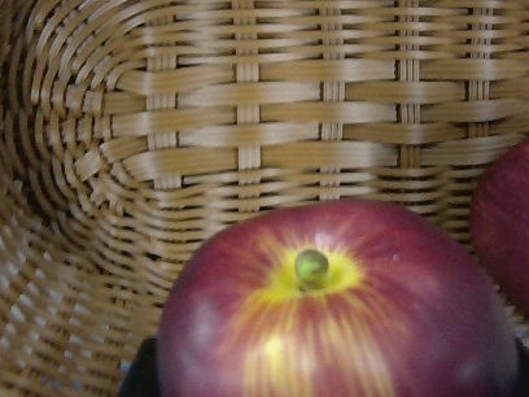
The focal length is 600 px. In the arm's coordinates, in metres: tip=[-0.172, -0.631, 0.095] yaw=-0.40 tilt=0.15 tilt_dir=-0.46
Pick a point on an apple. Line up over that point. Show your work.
Apple: at (329, 324)
Going straight down, the gripper lands at: (279, 252)
Gap right in the picture ≈ -0.008 m, after correcting for the viewing angle (in raw pixels, the point is right of the landing spot)
Gap up in the picture ≈ 0.027 m, after correcting for the viewing angle (in raw pixels, the point is below the landing spot)
Picture right, in the arm's axes = (cos(yaw), sin(yaw)) = (cos(-0.40), sin(-0.40)) = (0.921, -0.389)
Picture up, in the arm's axes = (-sin(yaw), cos(yaw)) = (0.389, 0.921)
Move = gap right × picture right + gap up × picture up = -0.008 × (0.921, -0.389) + 0.027 × (0.389, 0.921) = (0.003, 0.028) m
Goal = tip + move = (-0.172, -0.631) + (0.003, 0.028) = (-0.169, -0.603) m
Distance to move = √(0.003² + 0.028²) = 0.028 m
Already lined up (within 0.02 m)? 0.028 ≥ 0.02, so no
